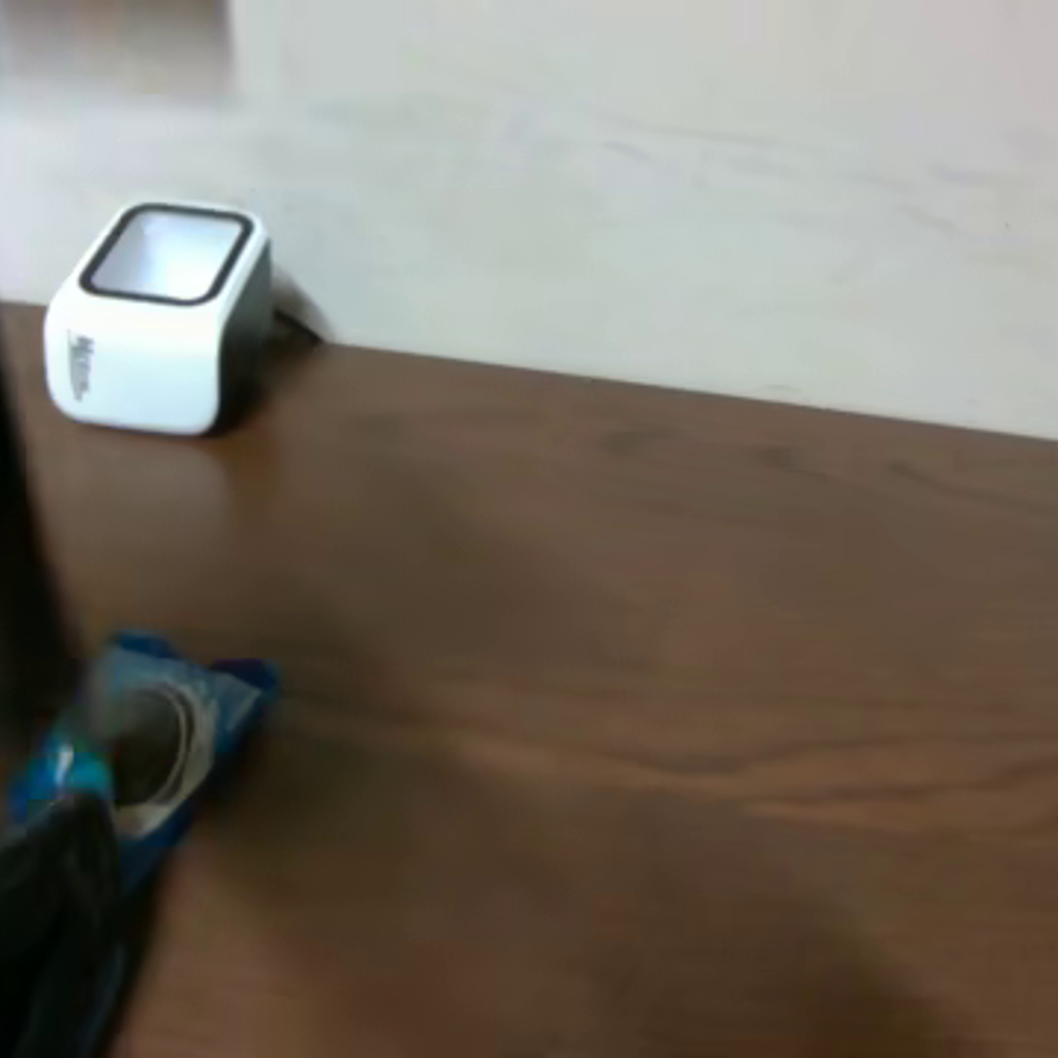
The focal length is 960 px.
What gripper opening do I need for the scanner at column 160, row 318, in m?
0.106
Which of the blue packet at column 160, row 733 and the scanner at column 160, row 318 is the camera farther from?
scanner
